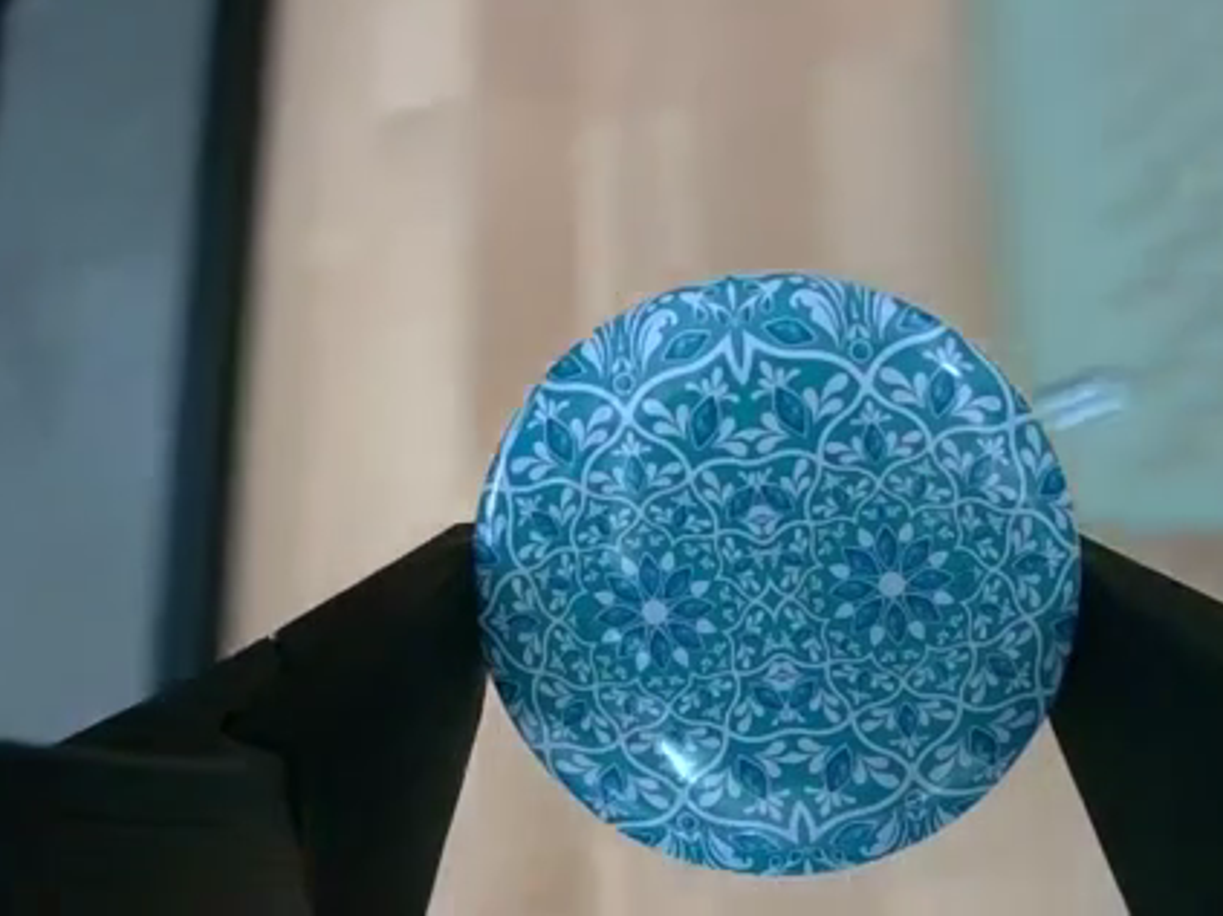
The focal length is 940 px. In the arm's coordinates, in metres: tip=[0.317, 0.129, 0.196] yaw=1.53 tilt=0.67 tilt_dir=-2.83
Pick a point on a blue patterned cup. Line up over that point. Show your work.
Blue patterned cup: at (782, 573)
Going straight down, the gripper lands at: (756, 568)
Offset right in the picture: about 0.006 m
Offset up in the picture: about -0.003 m
Picture right, in the arm's axes = (cos(yaw), sin(yaw)) = (cos(1.53), sin(1.53)) = (0.041, 0.999)
Picture up, in the arm's axes = (-sin(yaw), cos(yaw)) = (-0.999, 0.041)
Move = offset right * picture right + offset up * picture up = 0.006 * (0.041, 0.999) + (-0.003) * (-0.999, 0.041) = (0.003, 0.006) m
Goal = tip + move = (0.317, 0.129) + (0.003, 0.006) = (0.320, 0.135) m
Length of the move = sqrt(0.003^2 + 0.006^2) = 0.007 m
Lined up to begin with (within 0.02 m)? 0.007 < 0.02, so yes
